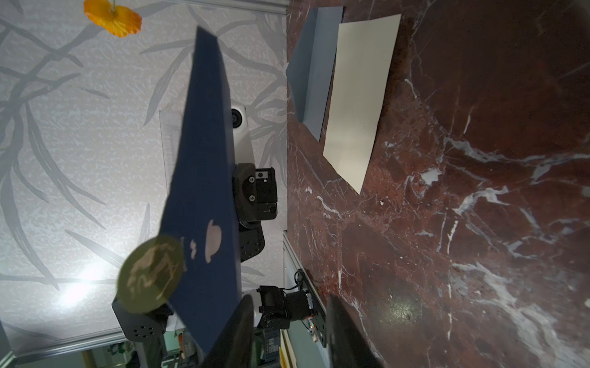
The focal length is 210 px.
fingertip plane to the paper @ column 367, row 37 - 10.4 inches.
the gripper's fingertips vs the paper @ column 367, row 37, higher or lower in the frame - Lower.
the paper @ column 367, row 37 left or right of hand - Right.
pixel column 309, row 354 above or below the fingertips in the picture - Below.
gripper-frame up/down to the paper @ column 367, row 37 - 5.1 inches up.
